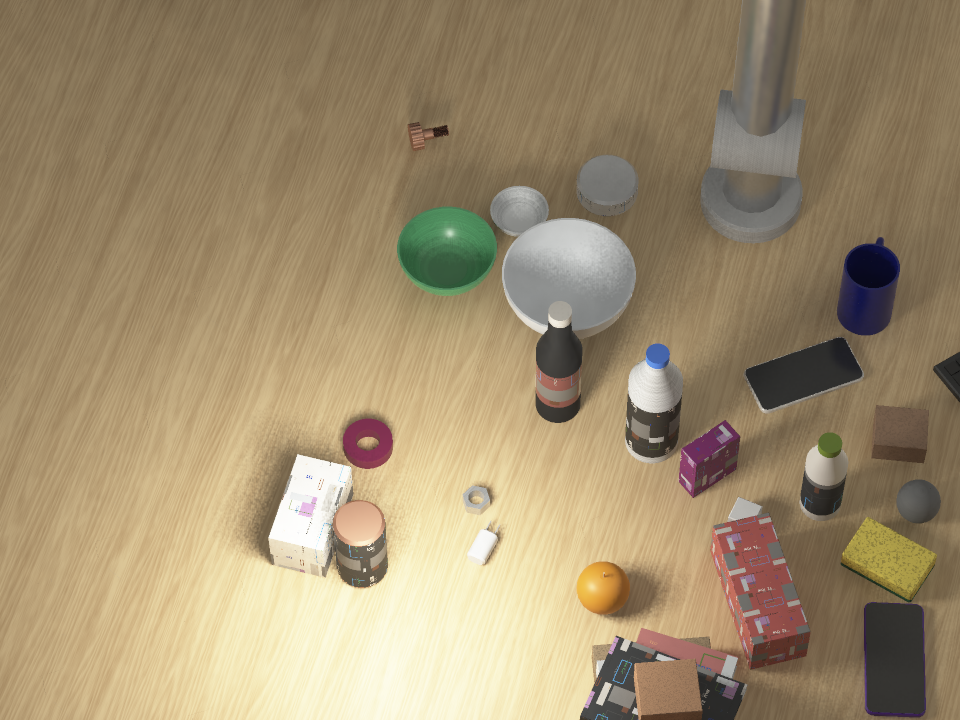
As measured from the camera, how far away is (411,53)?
4607 millimetres

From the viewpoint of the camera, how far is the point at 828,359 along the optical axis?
14.200 ft

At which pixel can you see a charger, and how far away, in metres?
(483, 545), 4.172 metres

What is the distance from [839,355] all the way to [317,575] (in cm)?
76.2

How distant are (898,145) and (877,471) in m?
0.524

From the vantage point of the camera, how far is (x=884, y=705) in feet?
13.335

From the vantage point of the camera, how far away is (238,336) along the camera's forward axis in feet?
14.319

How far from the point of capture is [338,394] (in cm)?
431.6

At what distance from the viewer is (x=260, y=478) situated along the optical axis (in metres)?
4.250

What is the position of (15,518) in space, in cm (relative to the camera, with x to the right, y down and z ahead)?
(-60.5, 20.6, 422.2)

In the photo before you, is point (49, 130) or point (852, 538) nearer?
point (852, 538)

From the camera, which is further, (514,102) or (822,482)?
(514,102)

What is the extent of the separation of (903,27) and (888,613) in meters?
0.941

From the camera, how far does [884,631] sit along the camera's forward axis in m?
4.118

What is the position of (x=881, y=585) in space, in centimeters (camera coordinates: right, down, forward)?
(51.5, 28.9, 415.5)

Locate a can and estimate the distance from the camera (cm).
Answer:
(360, 543), 406.3 cm

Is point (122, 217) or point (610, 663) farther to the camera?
point (122, 217)

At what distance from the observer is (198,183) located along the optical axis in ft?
14.745

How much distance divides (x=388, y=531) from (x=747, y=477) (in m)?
0.475
